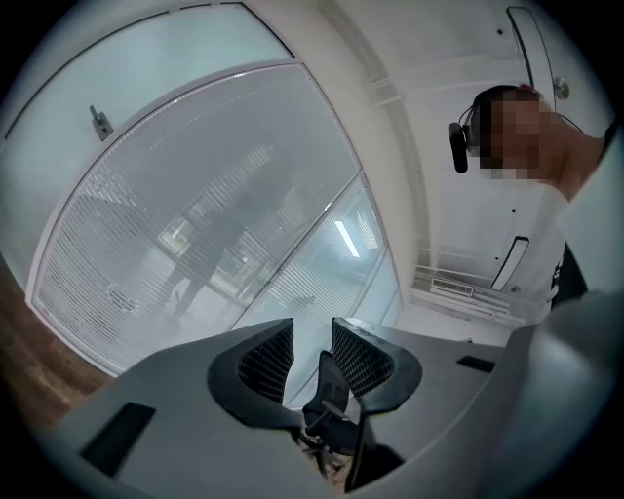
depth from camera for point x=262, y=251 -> 75.5 centimeters.
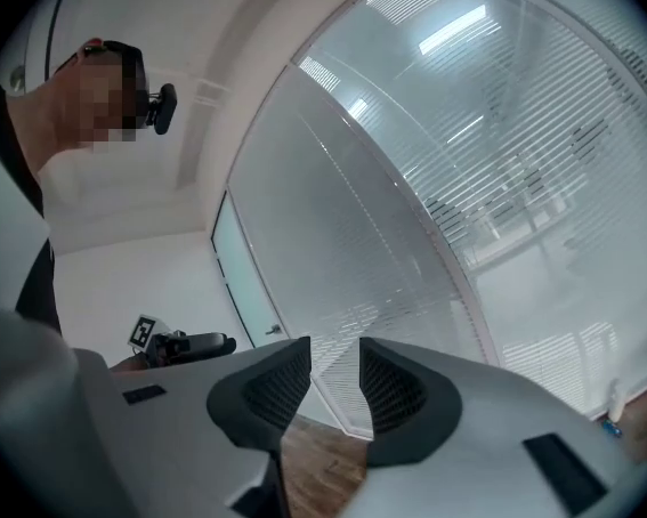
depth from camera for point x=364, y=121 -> 49.1 centimeters.
